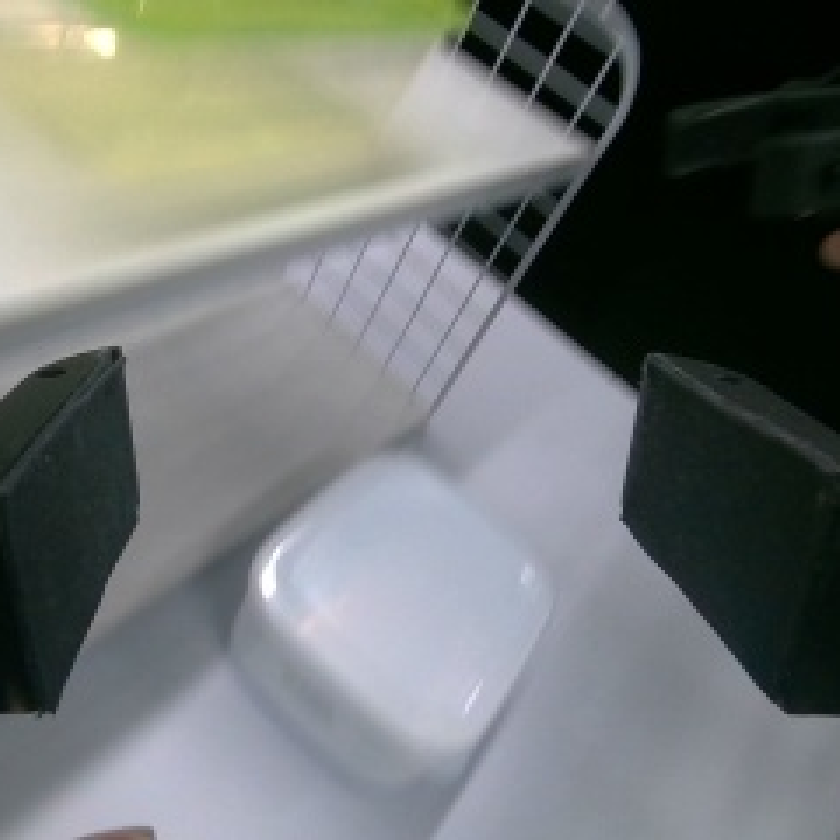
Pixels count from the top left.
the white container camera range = 314 mm
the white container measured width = 112 mm
